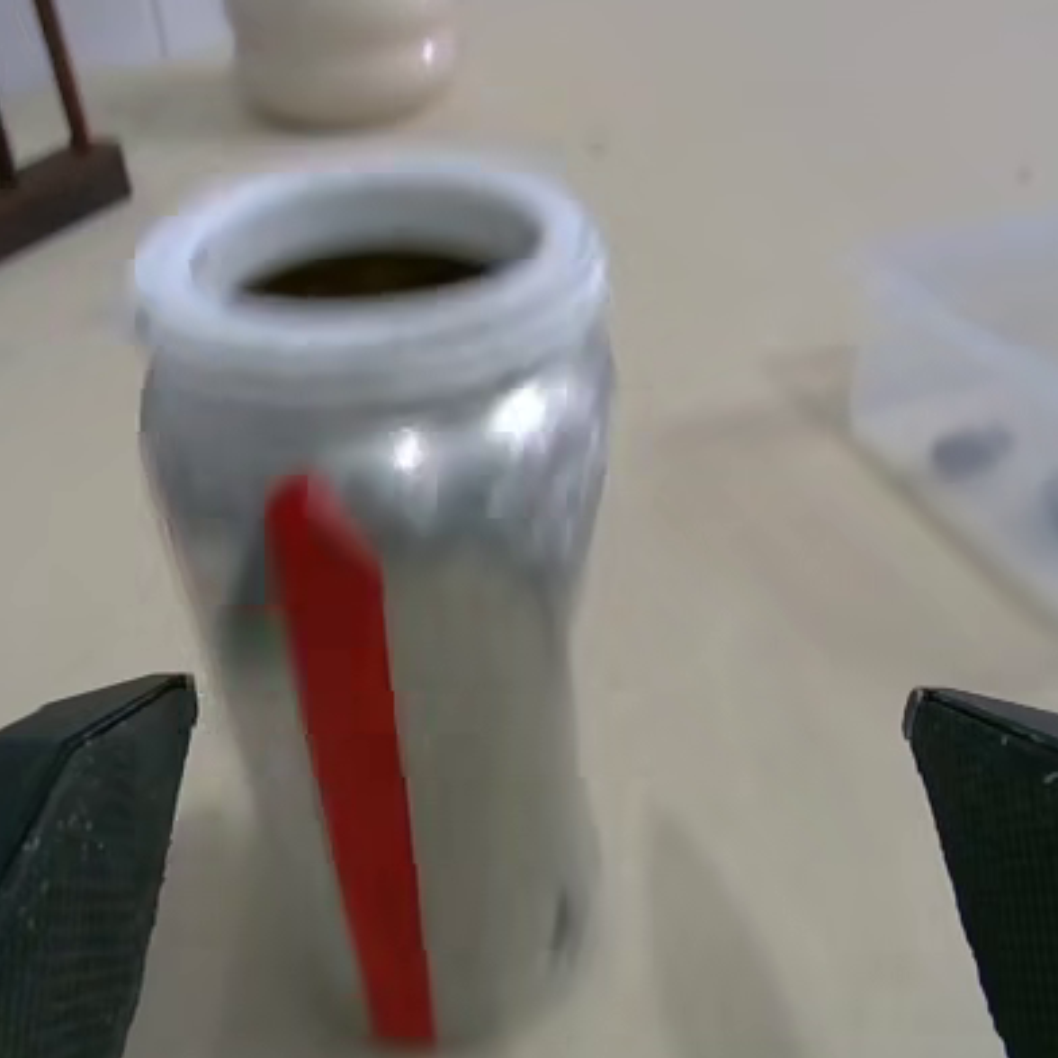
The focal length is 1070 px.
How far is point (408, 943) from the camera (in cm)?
13.4
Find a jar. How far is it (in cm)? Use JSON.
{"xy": [381, 376], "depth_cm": 9.3}
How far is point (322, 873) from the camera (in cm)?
12.7
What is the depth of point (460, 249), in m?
0.093
